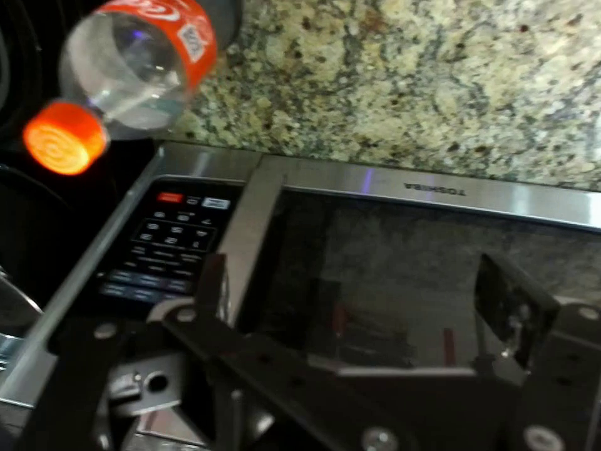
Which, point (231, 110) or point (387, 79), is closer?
point (387, 79)

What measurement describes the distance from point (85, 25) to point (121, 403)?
205 millimetres

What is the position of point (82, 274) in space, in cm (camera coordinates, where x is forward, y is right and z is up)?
(31.5, -15.4, -3.4)

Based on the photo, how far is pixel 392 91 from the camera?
0.39 m

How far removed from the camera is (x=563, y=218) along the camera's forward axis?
0.37m

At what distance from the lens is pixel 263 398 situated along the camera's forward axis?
0.08 m

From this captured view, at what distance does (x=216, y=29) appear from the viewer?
0.30 metres

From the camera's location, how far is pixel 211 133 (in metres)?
0.45

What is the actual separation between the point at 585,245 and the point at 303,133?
24.3 centimetres

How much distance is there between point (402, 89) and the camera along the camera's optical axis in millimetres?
390

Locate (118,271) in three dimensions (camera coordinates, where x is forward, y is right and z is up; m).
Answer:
(0.317, -0.129, -0.033)

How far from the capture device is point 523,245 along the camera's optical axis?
0.35 m

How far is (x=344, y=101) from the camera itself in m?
0.41

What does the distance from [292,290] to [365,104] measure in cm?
18.8

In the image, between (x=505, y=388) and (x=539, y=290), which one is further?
(x=539, y=290)

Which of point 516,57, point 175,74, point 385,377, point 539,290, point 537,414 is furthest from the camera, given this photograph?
point 516,57

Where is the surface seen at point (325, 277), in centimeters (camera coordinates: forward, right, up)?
(31.9, 1.7, -3.6)

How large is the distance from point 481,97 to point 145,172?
11.37 inches

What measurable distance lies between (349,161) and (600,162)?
0.692 ft

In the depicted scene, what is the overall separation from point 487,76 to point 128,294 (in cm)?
31.8

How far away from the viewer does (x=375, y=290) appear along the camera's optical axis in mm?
313

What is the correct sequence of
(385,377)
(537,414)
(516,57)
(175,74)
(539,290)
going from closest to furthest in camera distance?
(537,414)
(385,377)
(539,290)
(175,74)
(516,57)

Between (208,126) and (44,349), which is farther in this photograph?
(208,126)
